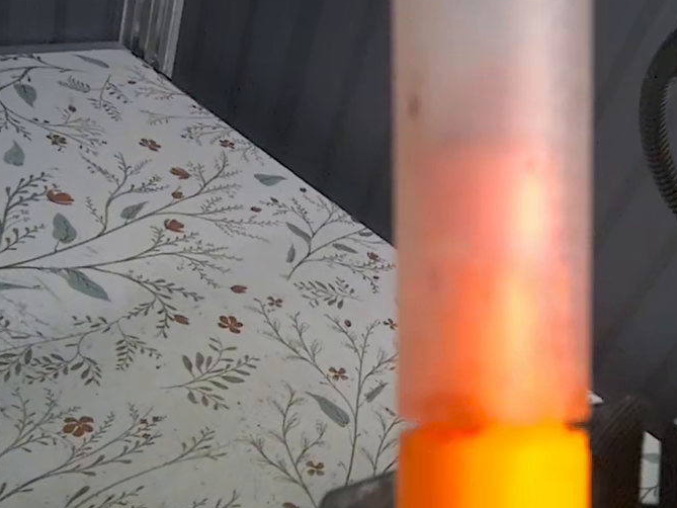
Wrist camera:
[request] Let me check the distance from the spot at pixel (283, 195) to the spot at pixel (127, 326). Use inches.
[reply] 9.1
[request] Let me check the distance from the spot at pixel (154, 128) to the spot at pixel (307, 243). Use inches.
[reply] 6.7
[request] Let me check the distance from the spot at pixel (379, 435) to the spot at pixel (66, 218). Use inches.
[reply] 10.2
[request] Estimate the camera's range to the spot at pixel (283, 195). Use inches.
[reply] 25.8
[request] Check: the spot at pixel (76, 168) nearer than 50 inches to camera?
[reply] Yep.
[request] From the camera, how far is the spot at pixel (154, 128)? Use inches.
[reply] 26.4
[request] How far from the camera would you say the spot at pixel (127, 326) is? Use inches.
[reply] 18.2
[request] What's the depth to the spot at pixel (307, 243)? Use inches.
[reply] 23.9
